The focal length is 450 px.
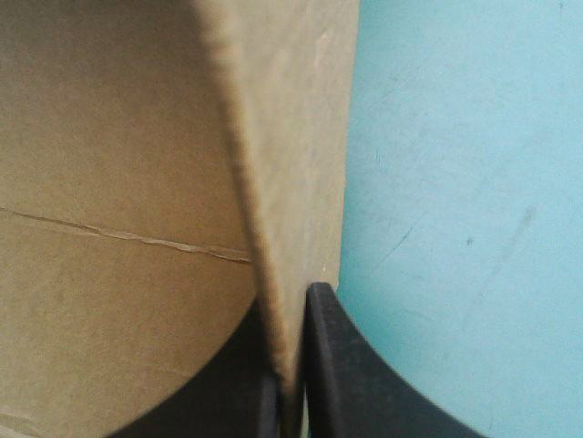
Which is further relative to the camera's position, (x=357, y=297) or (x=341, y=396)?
(x=357, y=297)

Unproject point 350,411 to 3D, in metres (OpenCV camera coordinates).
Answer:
(0.009, 0.031, 0.066)

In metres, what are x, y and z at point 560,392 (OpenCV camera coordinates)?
(0.151, 0.109, 0.254)

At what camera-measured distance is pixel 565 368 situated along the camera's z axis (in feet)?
0.841

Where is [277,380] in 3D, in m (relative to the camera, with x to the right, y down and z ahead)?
(-0.002, 0.031, 0.077)

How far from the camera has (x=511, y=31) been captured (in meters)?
0.298

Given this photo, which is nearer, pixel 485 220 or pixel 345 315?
pixel 345 315

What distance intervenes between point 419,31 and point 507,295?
0.179 m

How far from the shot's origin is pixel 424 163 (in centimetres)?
28.9

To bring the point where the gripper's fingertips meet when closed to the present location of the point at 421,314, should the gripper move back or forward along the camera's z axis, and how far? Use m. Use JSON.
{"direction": "forward", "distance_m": 0.149}

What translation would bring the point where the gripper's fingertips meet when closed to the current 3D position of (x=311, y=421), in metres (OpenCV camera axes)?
(0.003, 0.014, -0.029)

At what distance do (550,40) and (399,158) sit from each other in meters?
0.123

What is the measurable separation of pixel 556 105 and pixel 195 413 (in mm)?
297

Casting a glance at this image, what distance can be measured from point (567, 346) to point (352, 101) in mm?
194

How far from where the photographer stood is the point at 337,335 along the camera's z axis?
0.298 feet

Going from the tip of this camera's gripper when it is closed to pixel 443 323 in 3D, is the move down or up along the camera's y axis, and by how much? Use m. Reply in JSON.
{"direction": "down", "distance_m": 0.042}

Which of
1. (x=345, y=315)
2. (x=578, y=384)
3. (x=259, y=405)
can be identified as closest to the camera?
(x=259, y=405)

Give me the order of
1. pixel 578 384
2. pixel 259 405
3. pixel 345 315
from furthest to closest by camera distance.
pixel 578 384
pixel 345 315
pixel 259 405

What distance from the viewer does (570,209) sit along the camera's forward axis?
0.889ft

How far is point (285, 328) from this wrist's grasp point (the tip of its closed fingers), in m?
0.033

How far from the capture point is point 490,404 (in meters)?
0.257

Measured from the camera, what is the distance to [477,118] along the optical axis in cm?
28.9

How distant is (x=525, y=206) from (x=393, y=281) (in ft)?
0.300

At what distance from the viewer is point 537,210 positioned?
10.77 inches

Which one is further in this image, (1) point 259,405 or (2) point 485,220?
(2) point 485,220

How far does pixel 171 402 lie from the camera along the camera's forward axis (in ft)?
0.222

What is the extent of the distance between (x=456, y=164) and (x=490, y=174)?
0.021 meters
